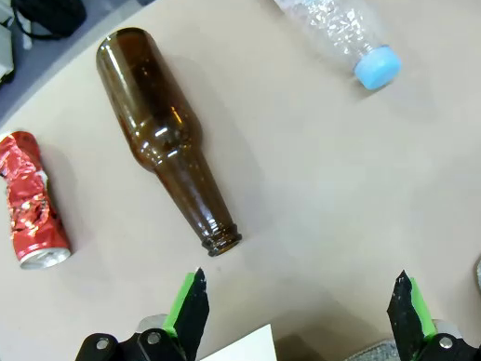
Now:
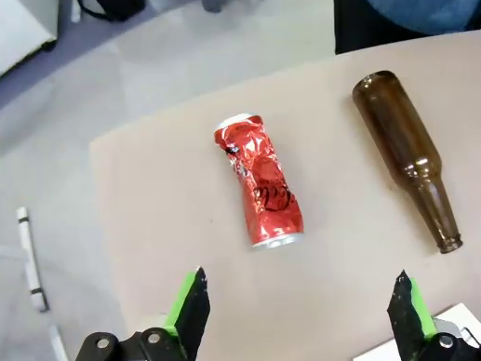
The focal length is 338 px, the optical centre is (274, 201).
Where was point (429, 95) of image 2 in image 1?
[217, 31]
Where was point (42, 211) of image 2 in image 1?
hidden
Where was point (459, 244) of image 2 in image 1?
[232, 239]
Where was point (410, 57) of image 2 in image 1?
out of view
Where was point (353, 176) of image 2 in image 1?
[120, 166]
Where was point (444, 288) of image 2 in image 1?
[253, 302]
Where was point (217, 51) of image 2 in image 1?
hidden
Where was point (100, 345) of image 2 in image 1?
on the gripper
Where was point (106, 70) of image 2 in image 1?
hidden
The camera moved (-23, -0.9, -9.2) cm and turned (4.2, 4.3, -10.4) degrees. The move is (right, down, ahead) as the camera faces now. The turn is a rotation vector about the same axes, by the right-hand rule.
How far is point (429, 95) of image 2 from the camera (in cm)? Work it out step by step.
Same point in image 1: (217, 31)
Lens distortion: too large to triangulate
Estimated depth ≈ 36.5 cm
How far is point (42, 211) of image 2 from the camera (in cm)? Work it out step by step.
Same point in image 1: hidden, so can't triangulate
Estimated depth ≈ 133.5 cm
